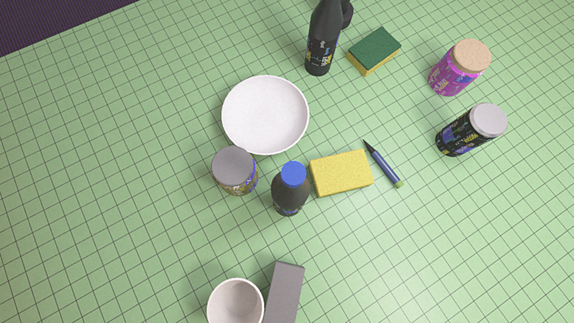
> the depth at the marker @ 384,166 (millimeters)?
It's 566 mm away.
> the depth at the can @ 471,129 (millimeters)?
It's 489 mm away.
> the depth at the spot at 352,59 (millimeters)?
It's 637 mm away.
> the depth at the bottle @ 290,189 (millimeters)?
It's 359 mm away.
